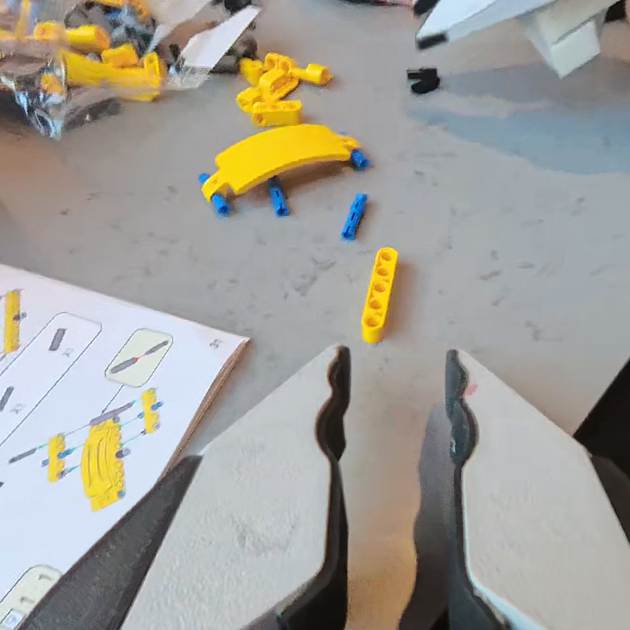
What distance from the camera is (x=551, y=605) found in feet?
0.193

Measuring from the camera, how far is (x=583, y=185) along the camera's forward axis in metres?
0.230

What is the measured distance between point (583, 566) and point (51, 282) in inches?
8.05

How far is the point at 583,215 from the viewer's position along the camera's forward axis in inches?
8.53

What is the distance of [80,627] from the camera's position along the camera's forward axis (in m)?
0.066

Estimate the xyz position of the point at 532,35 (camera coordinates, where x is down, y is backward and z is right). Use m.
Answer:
(-0.120, -0.240, 0.098)

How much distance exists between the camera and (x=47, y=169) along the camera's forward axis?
0.263 meters

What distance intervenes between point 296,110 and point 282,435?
20.5 centimetres

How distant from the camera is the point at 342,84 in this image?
11.68 inches

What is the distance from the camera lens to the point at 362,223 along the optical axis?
0.735 ft

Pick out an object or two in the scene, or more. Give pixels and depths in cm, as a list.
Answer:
- yellow curved panel (284,158): 23.0 cm
- grey table (519,198): 22.7 cm
- loose blue pin (355,216): 22.0 cm
- yellow five-hole beam (380,296): 18.6 cm

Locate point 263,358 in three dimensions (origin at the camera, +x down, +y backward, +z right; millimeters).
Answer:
(17, -183, -15)

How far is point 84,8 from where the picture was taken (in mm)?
308
